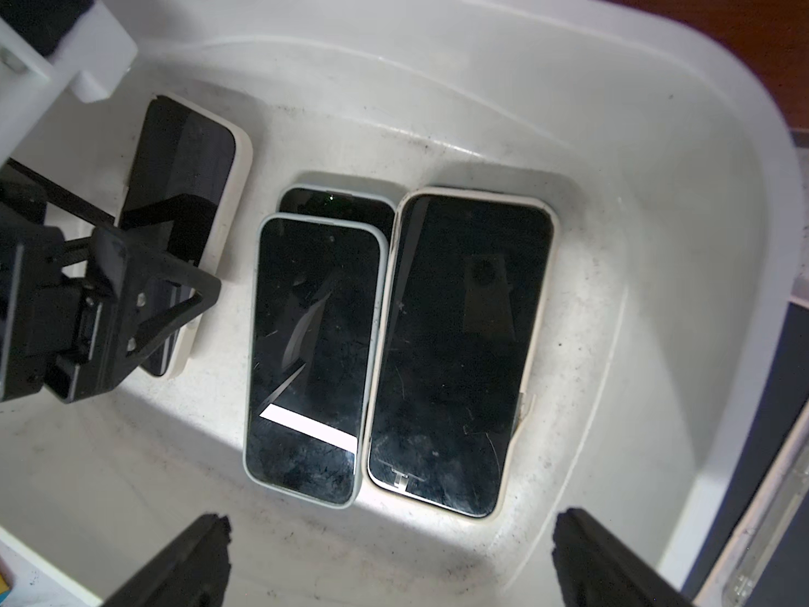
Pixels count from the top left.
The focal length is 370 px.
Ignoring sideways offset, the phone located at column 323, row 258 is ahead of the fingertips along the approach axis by 13.3 centimetres.
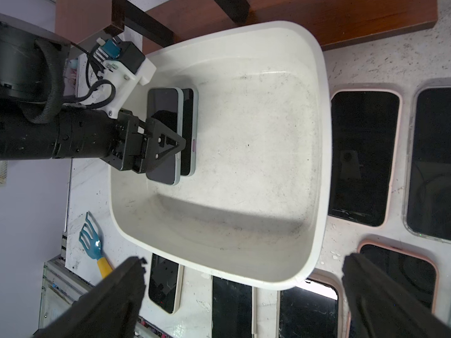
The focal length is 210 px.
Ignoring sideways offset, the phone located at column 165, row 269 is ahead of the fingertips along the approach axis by 19.6 centimetres.
